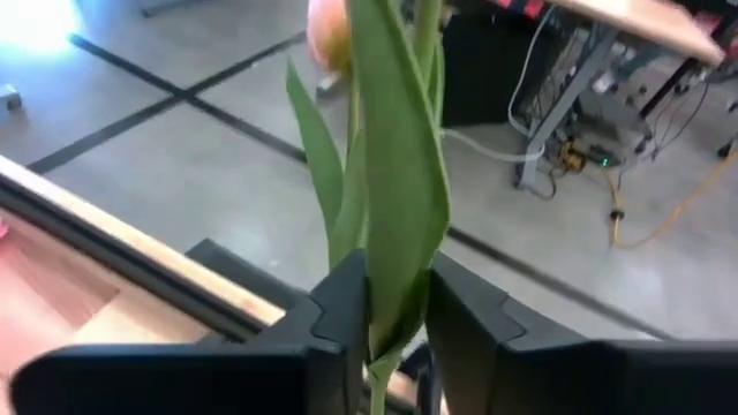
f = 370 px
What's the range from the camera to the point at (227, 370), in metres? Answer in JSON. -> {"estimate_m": 0.03}
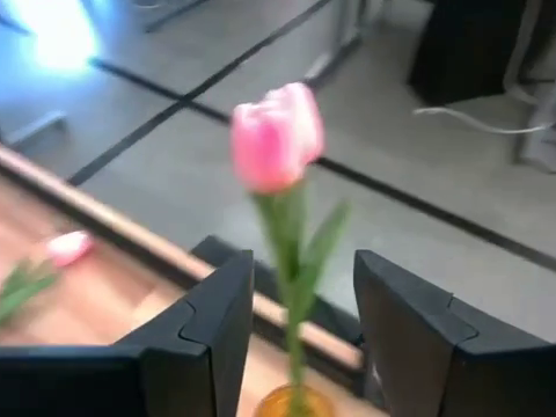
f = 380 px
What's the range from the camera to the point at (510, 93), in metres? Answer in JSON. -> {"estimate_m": 2.28}
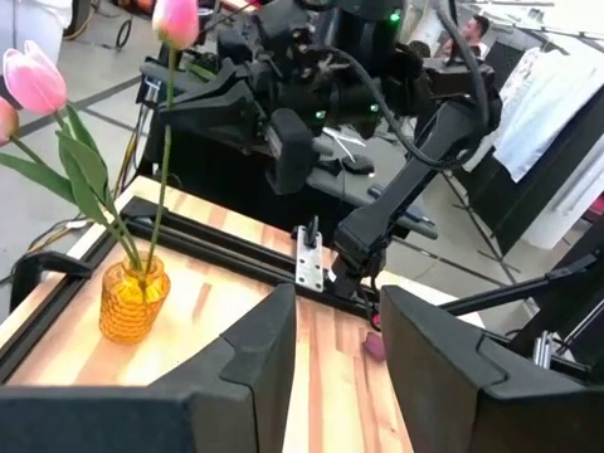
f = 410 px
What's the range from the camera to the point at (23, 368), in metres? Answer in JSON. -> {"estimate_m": 0.40}
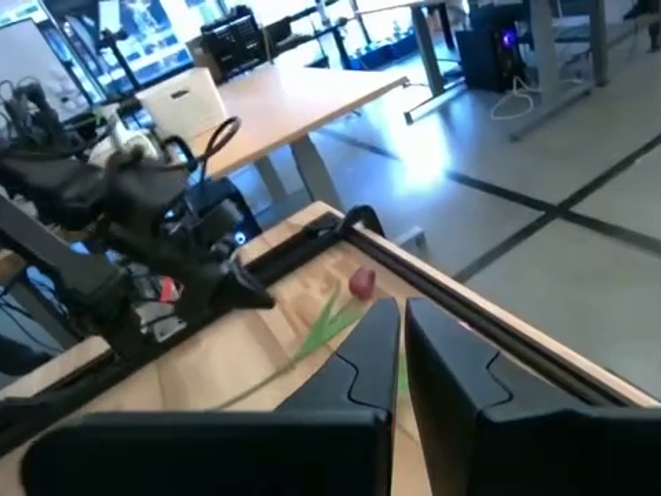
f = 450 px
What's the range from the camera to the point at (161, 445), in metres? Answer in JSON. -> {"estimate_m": 0.03}
